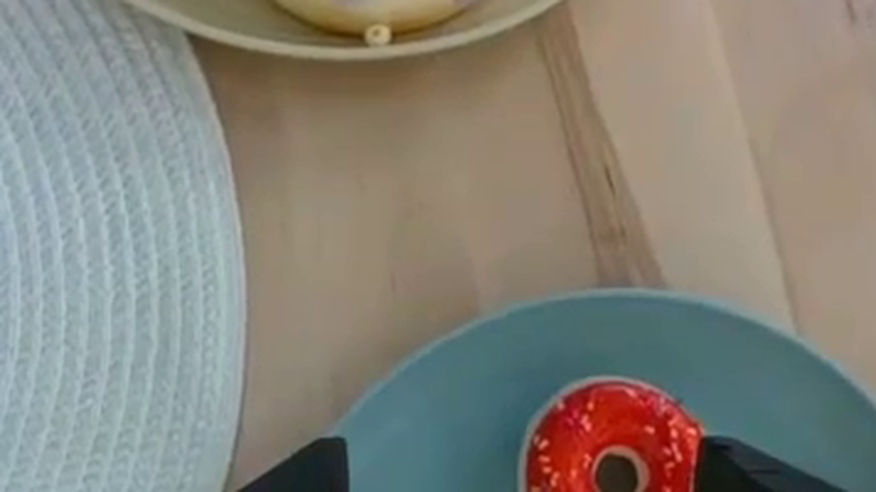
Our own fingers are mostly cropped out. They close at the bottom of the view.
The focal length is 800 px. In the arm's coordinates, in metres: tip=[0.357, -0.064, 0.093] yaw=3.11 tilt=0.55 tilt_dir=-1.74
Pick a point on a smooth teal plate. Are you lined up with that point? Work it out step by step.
Smooth teal plate: pixel (446, 461)
Going straight down, the gripper lands at: (473, 490)
Offset right in the picture ≈ -0.007 m
Offset up in the picture ≈ 0.008 m
Picture right, in the arm's axes = (cos(yaw), sin(yaw)) = (cos(3.11), sin(3.11)) = (-1.000, 0.032)
Picture up, in the arm's axes = (-sin(yaw), cos(yaw)) = (-0.032, -1.000)
Move = offset right × picture right + offset up × picture up = -0.007 × (-1.000, 0.032) + 0.008 × (-0.032, -1.000) = (0.007, -0.008) m
Goal = tip + move = (0.357, -0.064) + (0.007, -0.008) = (0.364, -0.072) m
Length of the move = √(0.007² + (-0.008)²) = 0.011 m
Lined up (within 0.02 m)? 0.011 < 0.02, so yes
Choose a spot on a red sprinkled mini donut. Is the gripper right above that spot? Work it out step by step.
Red sprinkled mini donut: pixel (616, 478)
Going straight down, the gripper lands at: (473, 490)
Offset right in the picture ≈ 0.033 m
Offset up in the picture ≈ 0.003 m
Picture right, in the arm's axes = (cos(yaw), sin(yaw)) = (cos(3.11), sin(3.11)) = (-1.000, 0.032)
Picture up, in the arm's axes = (-sin(yaw), cos(yaw)) = (-0.032, -1.000)
Move = offset right × picture right + offset up × picture up = 0.033 × (-1.000, 0.032) + 0.003 × (-0.032, -1.000) = (-0.033, -0.002) m
Goal = tip + move = (0.357, -0.064) + (-0.033, -0.002) = (0.324, -0.066) m
Length of the move = √((-0.033)² + (-0.002)²) = 0.033 m
Lined up (within 0.02 m)? 0.033 ≥ 0.02, so no
